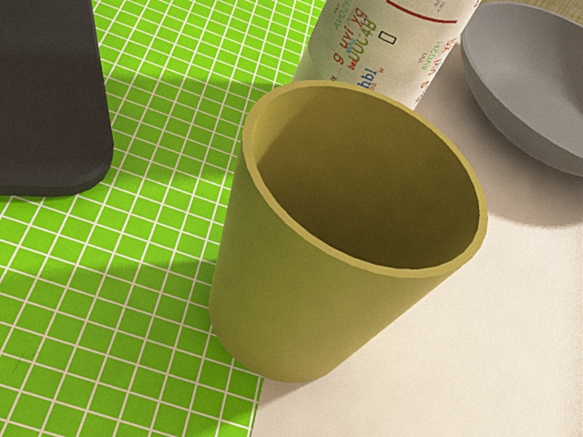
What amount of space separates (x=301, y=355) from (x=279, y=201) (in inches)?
2.47

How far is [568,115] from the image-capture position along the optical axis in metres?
0.471

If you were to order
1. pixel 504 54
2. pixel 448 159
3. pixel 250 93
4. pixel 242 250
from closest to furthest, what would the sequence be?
1. pixel 242 250
2. pixel 448 159
3. pixel 250 93
4. pixel 504 54

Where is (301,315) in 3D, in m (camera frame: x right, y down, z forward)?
(0.003, 0.030, 0.237)

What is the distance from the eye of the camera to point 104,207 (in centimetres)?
30.3

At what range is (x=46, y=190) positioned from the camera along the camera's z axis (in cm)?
29.1

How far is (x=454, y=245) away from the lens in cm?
24.8

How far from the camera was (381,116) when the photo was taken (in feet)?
0.885

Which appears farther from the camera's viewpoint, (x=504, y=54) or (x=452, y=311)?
(x=504, y=54)

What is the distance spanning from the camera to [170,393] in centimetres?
26.0

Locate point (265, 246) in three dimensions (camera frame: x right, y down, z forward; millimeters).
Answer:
(-8, 8, 224)

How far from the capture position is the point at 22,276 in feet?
0.885

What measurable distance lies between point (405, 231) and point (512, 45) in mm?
251

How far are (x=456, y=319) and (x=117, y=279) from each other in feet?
0.480

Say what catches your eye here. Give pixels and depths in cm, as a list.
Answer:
- cup [349, 201]: 29.2 cm

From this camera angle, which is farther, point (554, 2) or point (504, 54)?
point (554, 2)

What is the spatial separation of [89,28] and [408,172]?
175 mm

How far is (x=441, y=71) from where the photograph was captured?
460mm
